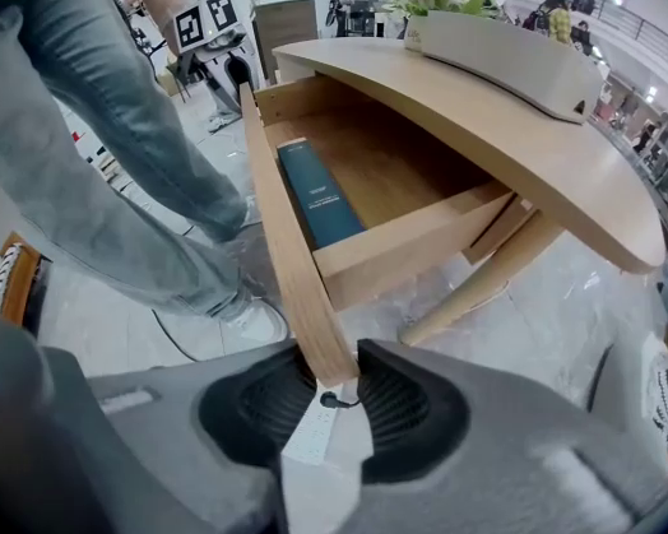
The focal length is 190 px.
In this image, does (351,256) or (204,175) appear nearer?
(351,256)

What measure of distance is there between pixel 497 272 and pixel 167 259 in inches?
19.93

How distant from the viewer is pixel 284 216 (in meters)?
0.108

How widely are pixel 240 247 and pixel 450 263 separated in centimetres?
67.0

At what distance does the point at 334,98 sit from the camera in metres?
0.274

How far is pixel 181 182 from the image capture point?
364 millimetres

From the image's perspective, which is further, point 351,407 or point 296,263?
point 351,407

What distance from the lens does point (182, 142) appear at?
31.4 cm

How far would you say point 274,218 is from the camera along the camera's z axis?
10.8cm

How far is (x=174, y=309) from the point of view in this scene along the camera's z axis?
338 mm

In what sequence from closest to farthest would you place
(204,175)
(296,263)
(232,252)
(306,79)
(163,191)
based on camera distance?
(296,263)
(306,79)
(163,191)
(204,175)
(232,252)

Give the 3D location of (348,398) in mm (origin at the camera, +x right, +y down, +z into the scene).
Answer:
(33, 302, 405)

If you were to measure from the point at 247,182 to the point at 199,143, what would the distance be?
72.3cm

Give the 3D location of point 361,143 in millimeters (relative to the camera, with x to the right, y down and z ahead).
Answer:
(39, -172, 234)

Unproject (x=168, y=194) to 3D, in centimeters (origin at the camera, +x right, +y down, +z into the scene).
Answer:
(-40.1, -16.4, 35.9)

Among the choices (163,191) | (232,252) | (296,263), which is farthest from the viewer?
(232,252)

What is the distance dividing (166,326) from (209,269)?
352mm

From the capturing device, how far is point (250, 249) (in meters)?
0.597

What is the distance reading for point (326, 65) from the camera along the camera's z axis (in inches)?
6.62

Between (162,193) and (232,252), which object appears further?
(232,252)

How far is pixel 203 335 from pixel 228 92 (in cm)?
59.3

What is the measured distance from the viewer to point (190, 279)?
0.341m

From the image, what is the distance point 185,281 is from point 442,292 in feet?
2.052
